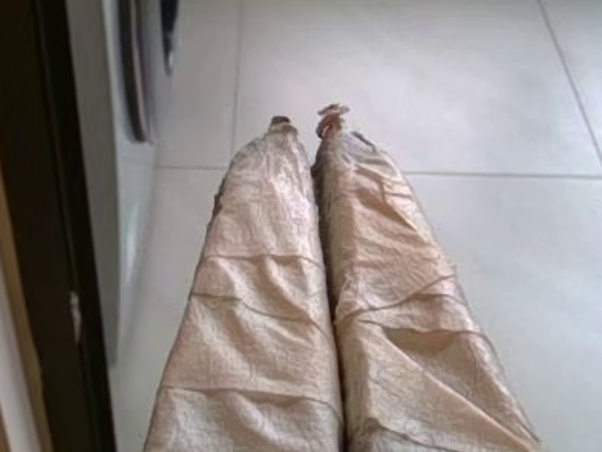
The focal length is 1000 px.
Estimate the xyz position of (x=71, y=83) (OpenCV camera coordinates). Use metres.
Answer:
(-0.149, -0.092, 0.629)

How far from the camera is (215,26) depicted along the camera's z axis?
203.9 centimetres

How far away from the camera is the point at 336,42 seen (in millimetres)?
2008

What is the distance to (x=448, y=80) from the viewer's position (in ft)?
6.268

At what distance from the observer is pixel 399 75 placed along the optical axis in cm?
191.4

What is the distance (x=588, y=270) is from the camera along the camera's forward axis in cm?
153.0

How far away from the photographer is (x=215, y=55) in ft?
6.462

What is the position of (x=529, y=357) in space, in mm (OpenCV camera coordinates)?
(313, 181, 1399)

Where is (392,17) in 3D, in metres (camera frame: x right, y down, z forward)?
(0.187, -0.433, 2.065)

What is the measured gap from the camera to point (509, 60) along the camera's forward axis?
195.3cm

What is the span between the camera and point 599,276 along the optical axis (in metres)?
1.520

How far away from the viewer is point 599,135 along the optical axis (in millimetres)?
1769
